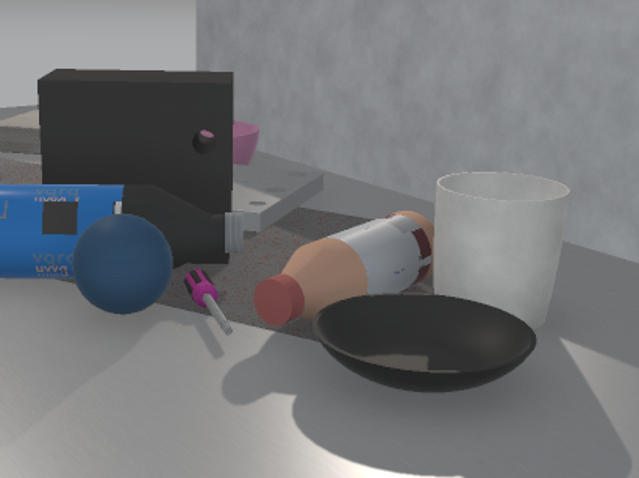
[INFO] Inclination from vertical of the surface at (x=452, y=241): 2 deg
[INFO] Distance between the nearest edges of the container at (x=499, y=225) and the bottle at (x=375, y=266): 1.1 centimeters
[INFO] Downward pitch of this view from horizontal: 16 deg
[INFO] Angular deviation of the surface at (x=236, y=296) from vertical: 90 deg
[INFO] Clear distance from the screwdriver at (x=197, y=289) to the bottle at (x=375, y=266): 1.8 centimeters
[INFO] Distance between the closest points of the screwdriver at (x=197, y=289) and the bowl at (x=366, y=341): 5.6 centimeters
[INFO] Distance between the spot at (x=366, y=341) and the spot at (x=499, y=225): 11.0 centimeters
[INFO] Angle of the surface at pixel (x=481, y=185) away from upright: 1 deg
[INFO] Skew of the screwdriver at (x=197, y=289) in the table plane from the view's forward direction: 19 deg
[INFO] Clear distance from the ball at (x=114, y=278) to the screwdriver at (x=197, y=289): 1.9 centimeters
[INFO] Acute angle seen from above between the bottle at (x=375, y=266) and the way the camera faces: 35 deg
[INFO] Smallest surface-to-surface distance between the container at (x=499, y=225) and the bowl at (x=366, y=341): 1.7 centimeters
